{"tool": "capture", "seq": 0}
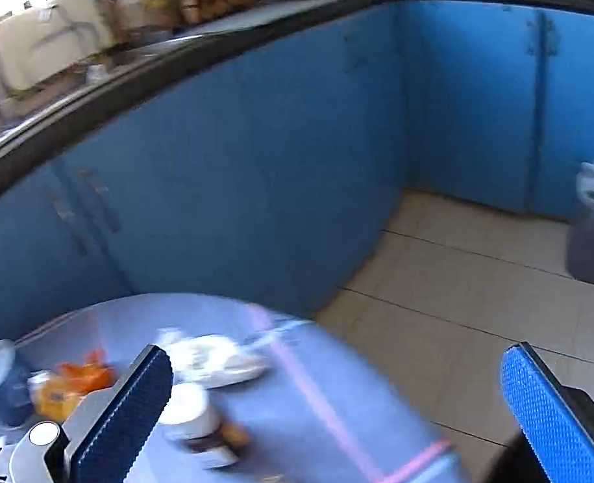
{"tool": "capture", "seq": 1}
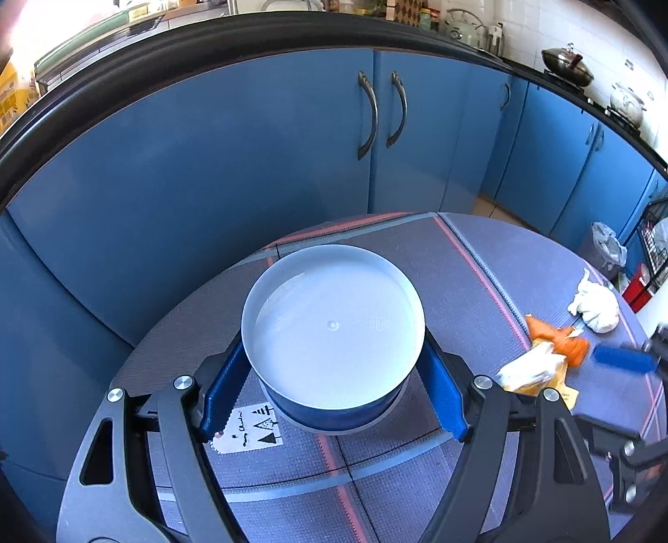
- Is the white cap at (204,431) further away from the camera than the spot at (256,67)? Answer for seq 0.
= No
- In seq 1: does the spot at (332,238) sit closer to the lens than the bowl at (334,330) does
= No
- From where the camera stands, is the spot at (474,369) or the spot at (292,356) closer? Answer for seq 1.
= spot at (292,356)
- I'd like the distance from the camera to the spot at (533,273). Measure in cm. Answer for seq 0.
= 107.4
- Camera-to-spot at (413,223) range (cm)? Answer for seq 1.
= 21.5
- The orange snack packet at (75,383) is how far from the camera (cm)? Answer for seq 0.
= 31.6
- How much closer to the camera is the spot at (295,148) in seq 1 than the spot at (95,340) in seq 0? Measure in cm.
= 15.1
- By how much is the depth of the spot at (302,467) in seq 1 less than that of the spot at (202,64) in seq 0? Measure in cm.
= 50.5
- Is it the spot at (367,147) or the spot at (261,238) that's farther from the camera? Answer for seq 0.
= spot at (367,147)
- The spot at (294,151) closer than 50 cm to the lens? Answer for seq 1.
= Yes
